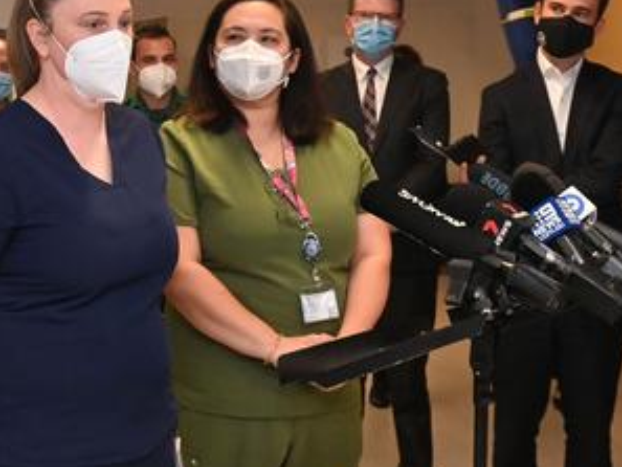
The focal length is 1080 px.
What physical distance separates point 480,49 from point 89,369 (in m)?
8.89

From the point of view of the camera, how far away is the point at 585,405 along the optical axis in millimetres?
3195

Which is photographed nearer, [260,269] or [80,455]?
[80,455]

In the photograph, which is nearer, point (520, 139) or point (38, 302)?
point (38, 302)

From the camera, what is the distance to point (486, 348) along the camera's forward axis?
1.73 metres

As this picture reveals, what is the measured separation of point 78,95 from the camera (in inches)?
69.5

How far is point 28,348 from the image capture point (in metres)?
1.68

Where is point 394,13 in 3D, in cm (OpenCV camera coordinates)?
(28, -73, 360)

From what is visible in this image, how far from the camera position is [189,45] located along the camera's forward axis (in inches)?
371

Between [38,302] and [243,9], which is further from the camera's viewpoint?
[243,9]

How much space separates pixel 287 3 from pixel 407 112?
4.28ft

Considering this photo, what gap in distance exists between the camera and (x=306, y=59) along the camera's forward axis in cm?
233

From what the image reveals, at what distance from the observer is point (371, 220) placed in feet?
7.87

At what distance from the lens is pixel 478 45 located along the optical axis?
33.4ft

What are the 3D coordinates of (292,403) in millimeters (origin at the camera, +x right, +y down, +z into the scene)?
(-39, 334, 2168)

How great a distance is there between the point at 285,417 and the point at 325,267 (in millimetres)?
317

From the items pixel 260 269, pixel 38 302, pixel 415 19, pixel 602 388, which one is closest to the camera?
pixel 38 302

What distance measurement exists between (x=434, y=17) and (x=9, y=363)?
8783 millimetres

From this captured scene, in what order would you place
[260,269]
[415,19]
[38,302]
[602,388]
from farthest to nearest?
[415,19], [602,388], [260,269], [38,302]

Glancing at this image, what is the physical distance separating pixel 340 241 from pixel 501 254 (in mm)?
590

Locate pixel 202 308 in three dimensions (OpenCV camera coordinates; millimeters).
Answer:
(-213, 147, 2117)

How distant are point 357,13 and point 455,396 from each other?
2.41 m

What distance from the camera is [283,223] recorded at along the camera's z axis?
219 cm
